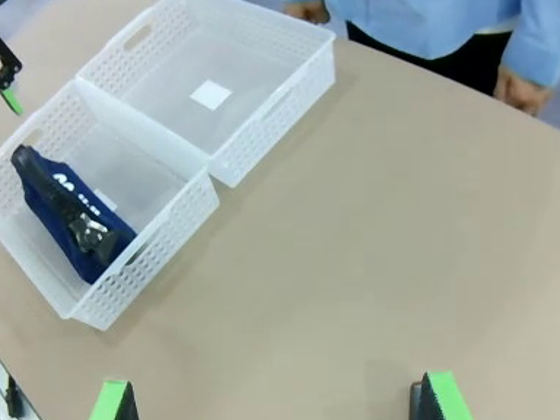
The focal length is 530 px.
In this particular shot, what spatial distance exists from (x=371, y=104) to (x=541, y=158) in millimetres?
207

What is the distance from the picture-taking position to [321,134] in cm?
60.6

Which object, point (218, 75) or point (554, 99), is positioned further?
point (554, 99)

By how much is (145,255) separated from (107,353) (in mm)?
115

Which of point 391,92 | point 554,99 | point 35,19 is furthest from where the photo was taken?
point 554,99

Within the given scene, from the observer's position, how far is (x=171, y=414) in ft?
1.56

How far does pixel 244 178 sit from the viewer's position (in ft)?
1.97

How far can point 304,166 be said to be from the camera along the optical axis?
0.59 m

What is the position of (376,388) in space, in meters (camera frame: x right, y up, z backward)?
(0.086, -0.157, -0.445)

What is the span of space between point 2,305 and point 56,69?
42.8 cm

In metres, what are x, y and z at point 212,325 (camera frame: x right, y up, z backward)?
(-0.067, -0.115, -0.516)

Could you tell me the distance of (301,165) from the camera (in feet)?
1.94

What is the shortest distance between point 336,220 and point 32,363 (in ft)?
1.24

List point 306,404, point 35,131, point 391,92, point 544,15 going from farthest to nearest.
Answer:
point 35,131 > point 391,92 > point 544,15 > point 306,404

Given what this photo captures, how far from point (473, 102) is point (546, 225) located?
0.17m

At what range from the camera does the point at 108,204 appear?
24.82 inches

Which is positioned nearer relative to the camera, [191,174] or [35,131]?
[191,174]

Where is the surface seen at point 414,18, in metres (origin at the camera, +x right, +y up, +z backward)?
(0.172, 0.246, -0.634)

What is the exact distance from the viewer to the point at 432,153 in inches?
21.97

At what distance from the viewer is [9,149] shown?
2.087ft

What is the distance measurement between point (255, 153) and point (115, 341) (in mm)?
257

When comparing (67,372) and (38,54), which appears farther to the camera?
(38,54)

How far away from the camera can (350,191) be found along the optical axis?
557mm
